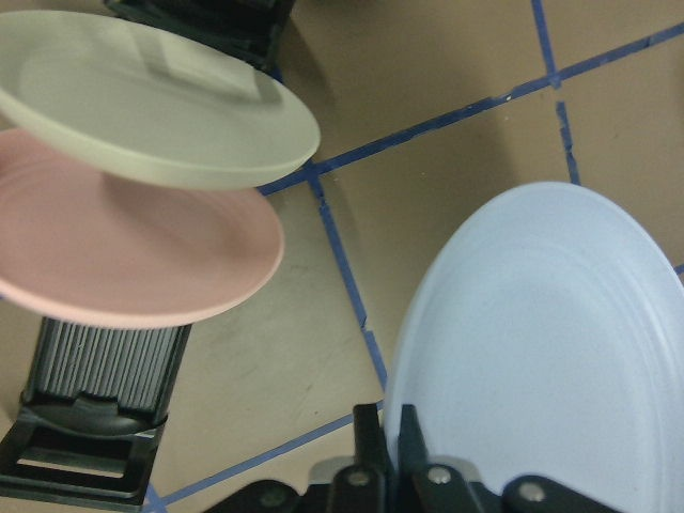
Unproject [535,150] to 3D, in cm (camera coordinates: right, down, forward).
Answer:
(18.1, -10.3, 46.9)

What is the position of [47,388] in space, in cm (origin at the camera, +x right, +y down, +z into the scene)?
(-23.9, 10.4, 39.7)

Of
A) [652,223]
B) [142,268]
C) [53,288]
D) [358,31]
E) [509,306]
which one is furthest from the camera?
[652,223]

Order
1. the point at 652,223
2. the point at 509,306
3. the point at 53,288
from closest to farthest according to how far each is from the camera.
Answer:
the point at 509,306 < the point at 53,288 < the point at 652,223

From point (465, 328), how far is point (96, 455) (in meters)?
0.341

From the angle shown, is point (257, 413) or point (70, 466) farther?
point (257, 413)

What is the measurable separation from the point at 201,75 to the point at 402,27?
0.172m

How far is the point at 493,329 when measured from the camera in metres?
0.195

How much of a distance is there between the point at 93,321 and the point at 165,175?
3.23 inches

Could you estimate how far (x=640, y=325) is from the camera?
0.726ft

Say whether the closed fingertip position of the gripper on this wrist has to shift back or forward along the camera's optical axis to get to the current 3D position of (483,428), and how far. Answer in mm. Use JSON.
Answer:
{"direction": "forward", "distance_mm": 27}

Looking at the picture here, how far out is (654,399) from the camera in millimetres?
224

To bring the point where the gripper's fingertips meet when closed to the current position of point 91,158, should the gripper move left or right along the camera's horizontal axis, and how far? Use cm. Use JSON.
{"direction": "left", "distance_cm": 12.9}

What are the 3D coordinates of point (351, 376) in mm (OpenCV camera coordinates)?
(6, 115, 482)

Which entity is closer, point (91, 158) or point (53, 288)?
point (91, 158)

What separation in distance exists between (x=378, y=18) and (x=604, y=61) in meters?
0.222

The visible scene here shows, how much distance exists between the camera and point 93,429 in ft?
1.310

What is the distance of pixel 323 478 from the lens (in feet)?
0.400

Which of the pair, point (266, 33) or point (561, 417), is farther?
point (266, 33)

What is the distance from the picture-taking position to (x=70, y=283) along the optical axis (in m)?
0.264

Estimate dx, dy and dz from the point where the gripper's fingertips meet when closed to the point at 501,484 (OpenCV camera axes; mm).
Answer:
(47, 28, 28)

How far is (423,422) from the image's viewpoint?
17.5cm

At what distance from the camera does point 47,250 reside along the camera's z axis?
0.905ft

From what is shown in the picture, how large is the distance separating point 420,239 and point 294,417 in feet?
0.685

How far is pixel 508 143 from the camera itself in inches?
18.16

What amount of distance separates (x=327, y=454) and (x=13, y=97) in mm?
403

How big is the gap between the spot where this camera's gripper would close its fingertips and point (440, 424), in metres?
0.029
